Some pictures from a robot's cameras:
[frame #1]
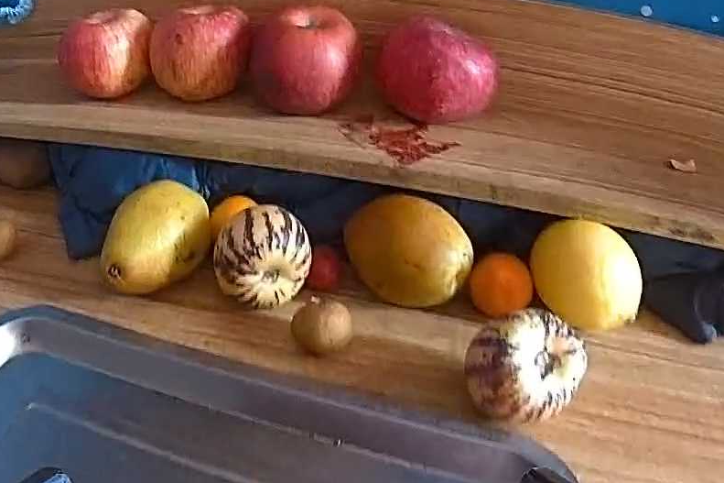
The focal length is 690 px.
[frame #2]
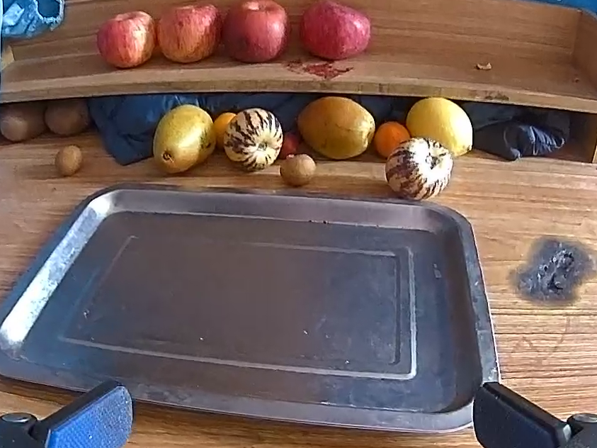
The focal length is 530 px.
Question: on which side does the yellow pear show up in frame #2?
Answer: left

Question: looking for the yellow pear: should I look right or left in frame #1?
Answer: left

